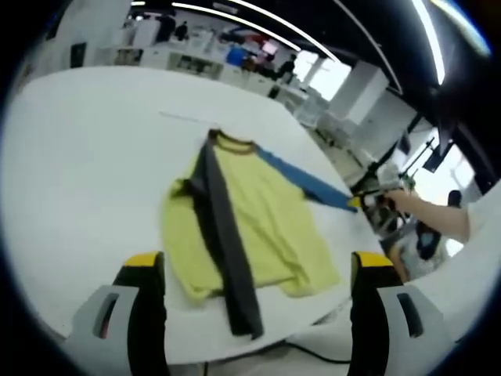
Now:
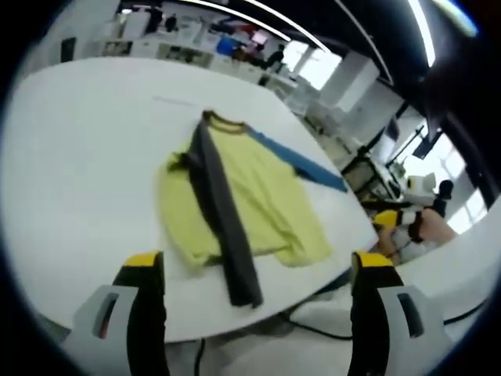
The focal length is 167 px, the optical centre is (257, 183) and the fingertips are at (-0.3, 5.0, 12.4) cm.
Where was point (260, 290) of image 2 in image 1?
[261, 321]
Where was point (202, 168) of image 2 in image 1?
[206, 194]
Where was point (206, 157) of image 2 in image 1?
[210, 182]
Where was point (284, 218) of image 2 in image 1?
[290, 248]
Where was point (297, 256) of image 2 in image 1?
[301, 287]
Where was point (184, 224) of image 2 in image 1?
[186, 255]
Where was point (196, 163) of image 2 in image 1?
[201, 190]
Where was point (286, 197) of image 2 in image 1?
[294, 224]
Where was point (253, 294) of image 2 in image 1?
[254, 325]
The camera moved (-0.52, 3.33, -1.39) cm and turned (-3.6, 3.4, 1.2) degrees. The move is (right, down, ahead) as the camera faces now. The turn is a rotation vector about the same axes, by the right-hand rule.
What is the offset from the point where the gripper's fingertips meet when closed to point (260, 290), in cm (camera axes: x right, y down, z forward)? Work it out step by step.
Match in image 1: (261, 321)
Lens distortion: too large to triangulate
Depth: about 19.6 cm
Right of the camera: about 0.4 cm
Down from the camera: about 14.7 cm
From the fingertips = (right, down, depth) - fingertips = (0.4, 14.7, 19.6) - (-0.3, 5.0, 12.4) = (0.7, 9.7, 7.2) cm
Between the fingers? no
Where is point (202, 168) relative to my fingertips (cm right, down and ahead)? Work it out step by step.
Match in image 1: (206, 194)
Lens distortion: too large to triangulate
Depth: about 28.7 cm
Right of the camera: about -9.9 cm
Down from the camera: about -2.8 cm
From the fingertips = (right, down, depth) - fingertips = (-9.9, -2.8, 28.7) - (-0.3, 5.0, 12.4) = (-9.6, -7.8, 16.3) cm
Between the fingers? no
